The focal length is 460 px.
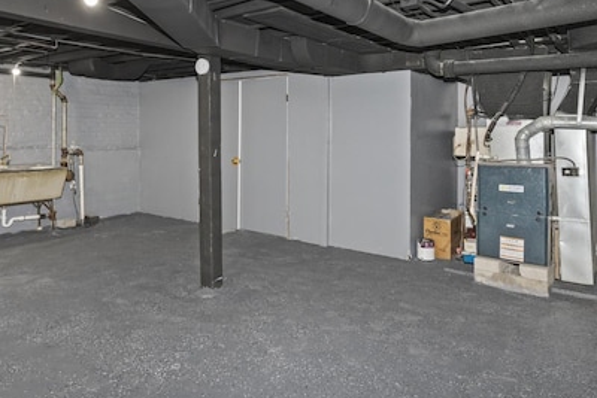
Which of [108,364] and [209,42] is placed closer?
[108,364]

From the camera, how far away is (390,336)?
10.6ft

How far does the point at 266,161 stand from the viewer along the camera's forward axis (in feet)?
19.7

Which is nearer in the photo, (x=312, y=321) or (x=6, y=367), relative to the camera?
(x=6, y=367)

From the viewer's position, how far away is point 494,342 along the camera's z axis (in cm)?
323

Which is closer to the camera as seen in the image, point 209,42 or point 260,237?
point 209,42

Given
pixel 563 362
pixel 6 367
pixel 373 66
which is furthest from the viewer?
pixel 373 66

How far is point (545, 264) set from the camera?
4.25 metres

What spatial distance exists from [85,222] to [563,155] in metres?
5.82

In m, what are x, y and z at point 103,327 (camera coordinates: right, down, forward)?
(-1.34, 0.87, 3.14)

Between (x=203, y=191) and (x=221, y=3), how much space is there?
154 centimetres

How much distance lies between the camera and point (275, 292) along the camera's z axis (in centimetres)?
394

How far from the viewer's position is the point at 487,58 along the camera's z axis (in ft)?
15.0

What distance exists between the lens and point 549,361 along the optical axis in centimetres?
302

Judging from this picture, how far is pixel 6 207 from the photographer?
5.70 metres

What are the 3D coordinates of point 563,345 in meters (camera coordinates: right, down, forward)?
(1.62, 0.89, 3.25)

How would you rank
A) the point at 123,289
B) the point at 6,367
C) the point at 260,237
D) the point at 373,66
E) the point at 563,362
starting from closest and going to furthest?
the point at 6,367, the point at 563,362, the point at 123,289, the point at 373,66, the point at 260,237

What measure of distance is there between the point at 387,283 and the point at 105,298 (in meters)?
2.40

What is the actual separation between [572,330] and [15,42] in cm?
540

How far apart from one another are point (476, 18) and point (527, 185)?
1.73 meters

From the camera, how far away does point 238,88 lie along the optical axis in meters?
6.12

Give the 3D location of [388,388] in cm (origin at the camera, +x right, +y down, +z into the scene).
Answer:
(45, 97, 261)

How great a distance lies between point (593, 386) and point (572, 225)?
89.4 inches
